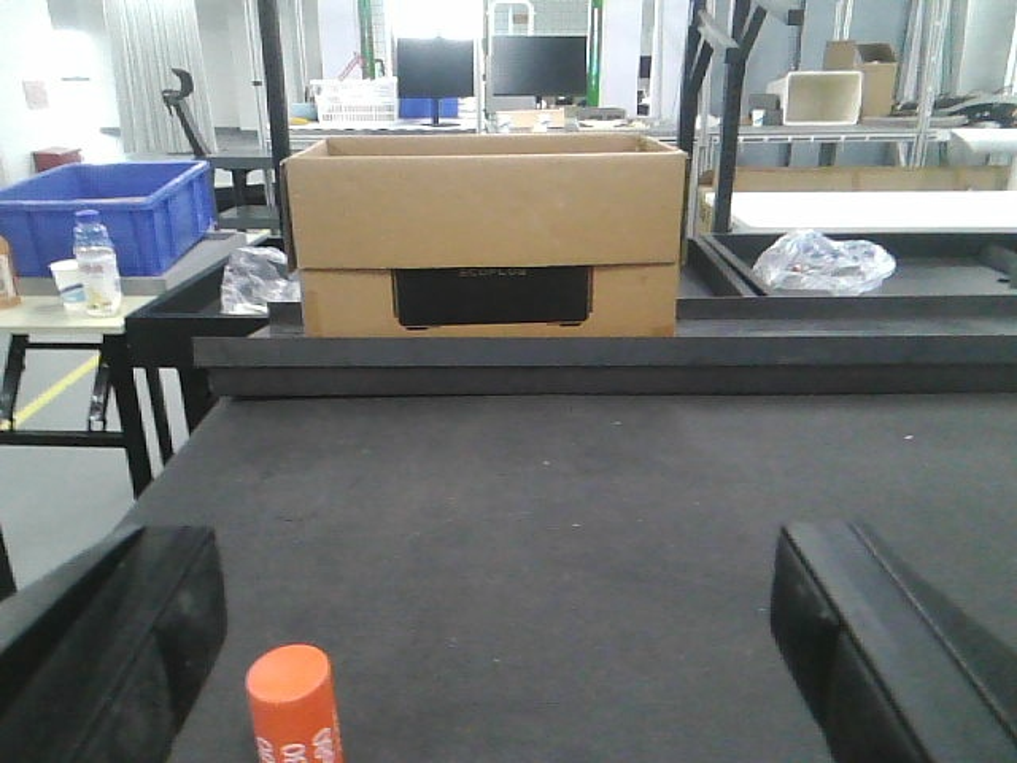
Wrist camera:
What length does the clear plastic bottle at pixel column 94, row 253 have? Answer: 19.0 centimeters.
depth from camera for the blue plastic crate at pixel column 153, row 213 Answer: 154.7 centimeters.
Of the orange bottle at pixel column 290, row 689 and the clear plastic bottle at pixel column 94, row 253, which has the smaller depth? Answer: The orange bottle.
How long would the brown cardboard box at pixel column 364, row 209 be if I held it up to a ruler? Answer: 44.6 centimeters.
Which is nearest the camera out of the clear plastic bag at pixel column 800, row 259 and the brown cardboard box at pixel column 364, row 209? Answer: The brown cardboard box.
